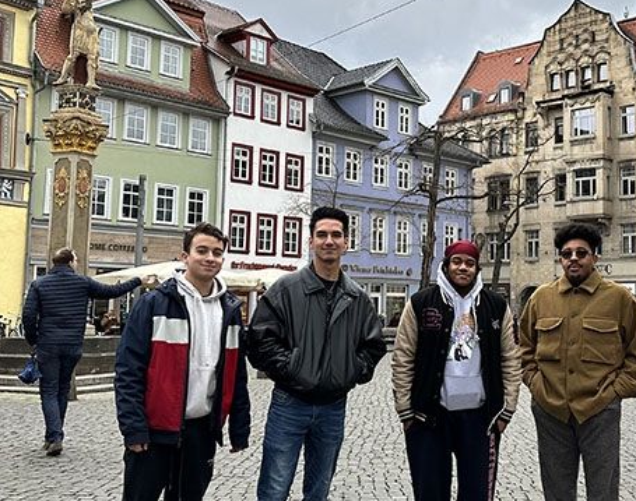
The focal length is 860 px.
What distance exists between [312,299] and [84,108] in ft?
41.9

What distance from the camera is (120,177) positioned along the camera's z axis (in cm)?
3297

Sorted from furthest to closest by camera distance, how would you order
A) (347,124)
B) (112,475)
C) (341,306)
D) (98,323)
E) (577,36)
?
(577,36) → (347,124) → (98,323) → (112,475) → (341,306)

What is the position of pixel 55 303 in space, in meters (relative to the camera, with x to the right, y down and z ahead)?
(-2.52, 0.51, 8.51)

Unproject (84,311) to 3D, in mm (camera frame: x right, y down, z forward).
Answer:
(-2274, 603, 8623)

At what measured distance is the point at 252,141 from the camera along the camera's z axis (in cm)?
3727

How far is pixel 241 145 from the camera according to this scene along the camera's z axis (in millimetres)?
36890

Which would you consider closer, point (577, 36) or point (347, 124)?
point (347, 124)

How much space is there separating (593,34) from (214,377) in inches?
1908

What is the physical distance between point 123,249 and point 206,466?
28972 mm

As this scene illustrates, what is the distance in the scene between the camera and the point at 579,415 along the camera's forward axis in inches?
179

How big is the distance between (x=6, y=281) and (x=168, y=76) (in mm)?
10902

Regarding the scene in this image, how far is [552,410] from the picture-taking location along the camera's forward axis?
469cm

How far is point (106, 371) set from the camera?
16164 millimetres

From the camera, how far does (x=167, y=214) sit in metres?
34.6

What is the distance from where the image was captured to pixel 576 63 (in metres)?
48.9

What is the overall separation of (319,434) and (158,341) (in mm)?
945

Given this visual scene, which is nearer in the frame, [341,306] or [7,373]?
[341,306]

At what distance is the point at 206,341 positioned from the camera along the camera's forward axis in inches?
170

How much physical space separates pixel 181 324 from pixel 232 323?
0.31m

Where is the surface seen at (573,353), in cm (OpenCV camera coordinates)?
(140, 57, 463)

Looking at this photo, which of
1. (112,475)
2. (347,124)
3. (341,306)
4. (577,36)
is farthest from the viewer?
(577,36)
